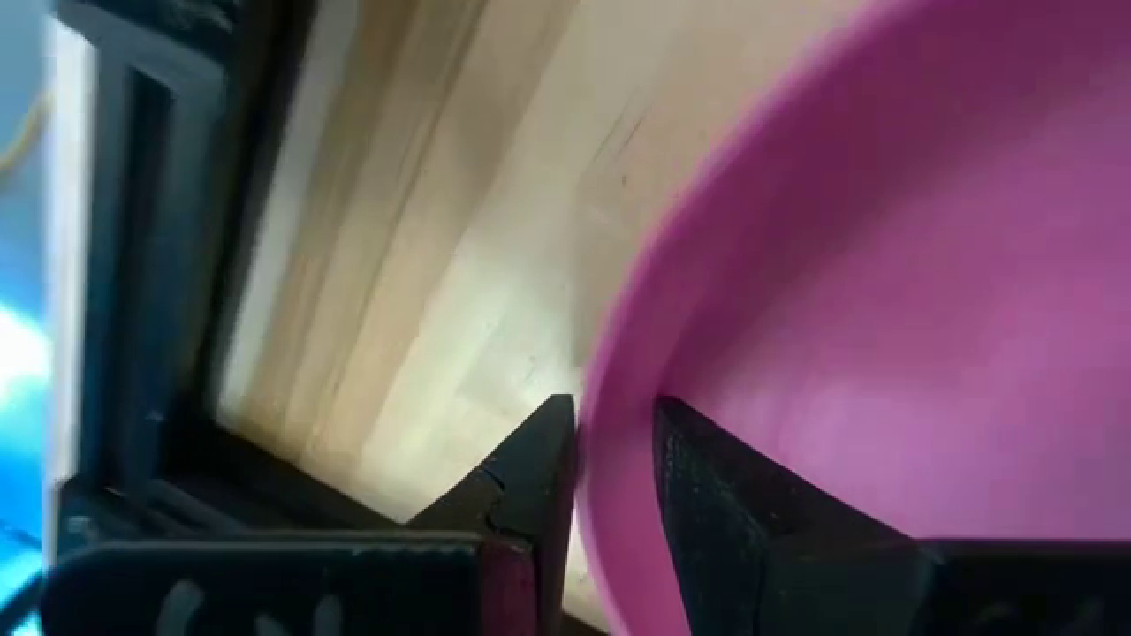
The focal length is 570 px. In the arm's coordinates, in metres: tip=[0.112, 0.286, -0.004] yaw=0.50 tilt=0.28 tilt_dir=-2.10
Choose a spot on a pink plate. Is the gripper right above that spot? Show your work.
Pink plate: pixel (873, 306)
Where the gripper would land: (624, 413)
Offset right in the picture: about 0.042 m
Offset up in the picture: about 0.024 m
Picture right, in the arm's axes = (cos(yaw), sin(yaw)) = (cos(0.50), sin(0.50)) = (0.878, 0.479)
Picture up, in the arm's axes = (-sin(yaw), cos(yaw)) = (-0.479, 0.878)
Move = offset right * picture right + offset up * picture up = 0.042 * (0.878, 0.479) + 0.024 * (-0.479, 0.878) = (0.025, 0.041) m
Target = tip + move = (0.112, 0.286) + (0.025, 0.041) = (0.137, 0.327) m
Distance to move = sqrt(0.025^2 + 0.041^2) = 0.048 m
Lined up (within 0.02 m)? 0.048 >= 0.02, so no
